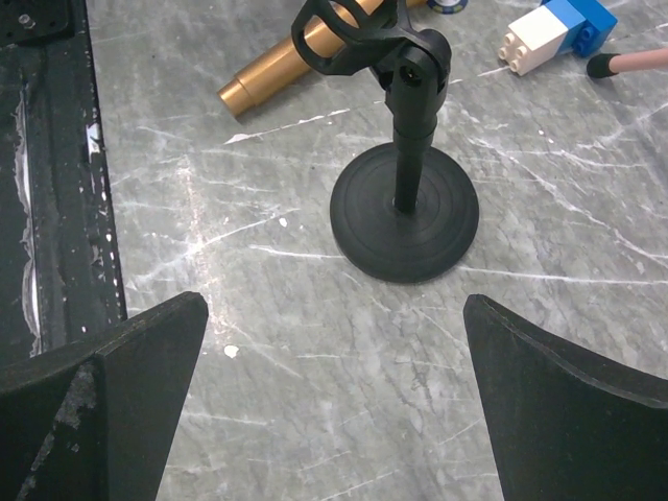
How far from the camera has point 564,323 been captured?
0.327m

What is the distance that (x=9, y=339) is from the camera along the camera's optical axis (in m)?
0.347

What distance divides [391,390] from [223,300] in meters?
0.143

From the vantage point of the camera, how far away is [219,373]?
33.4 centimetres

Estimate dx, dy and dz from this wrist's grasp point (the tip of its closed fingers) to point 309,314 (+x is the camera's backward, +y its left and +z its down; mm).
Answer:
(-192, 17, 30)

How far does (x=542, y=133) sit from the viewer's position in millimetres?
372

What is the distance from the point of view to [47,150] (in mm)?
397

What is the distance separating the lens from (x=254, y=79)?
374 mm

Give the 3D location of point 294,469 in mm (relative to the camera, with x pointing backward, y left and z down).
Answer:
(-311, 27, 150)

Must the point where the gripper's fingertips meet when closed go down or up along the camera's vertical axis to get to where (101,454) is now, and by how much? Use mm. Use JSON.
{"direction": "down", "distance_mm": 23}

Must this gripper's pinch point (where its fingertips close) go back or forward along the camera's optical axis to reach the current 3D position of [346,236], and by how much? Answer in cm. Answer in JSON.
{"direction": "forward", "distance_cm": 19.9}

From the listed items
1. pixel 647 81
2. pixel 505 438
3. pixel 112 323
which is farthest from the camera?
pixel 647 81

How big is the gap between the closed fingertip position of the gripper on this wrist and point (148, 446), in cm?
6.5

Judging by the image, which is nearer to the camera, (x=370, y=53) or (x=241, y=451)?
(x=370, y=53)

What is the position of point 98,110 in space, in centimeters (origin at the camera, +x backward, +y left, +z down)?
(-40.9, 21.0, -12.6)

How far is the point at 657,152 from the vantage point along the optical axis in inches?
14.19

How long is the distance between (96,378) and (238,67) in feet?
1.233

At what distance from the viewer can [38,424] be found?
74 mm

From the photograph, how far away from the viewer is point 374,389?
32.3cm

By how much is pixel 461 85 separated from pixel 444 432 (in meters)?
0.284

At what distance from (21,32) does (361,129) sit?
335mm

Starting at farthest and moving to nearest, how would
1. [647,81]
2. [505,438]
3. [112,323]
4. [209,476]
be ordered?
[647,81], [112,323], [209,476], [505,438]

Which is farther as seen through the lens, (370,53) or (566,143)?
(566,143)

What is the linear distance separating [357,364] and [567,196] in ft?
0.698

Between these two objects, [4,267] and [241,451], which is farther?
[4,267]

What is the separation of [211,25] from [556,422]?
0.451 m

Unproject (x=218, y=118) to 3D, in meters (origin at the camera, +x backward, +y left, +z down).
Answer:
(-0.397, 0.101, -0.115)
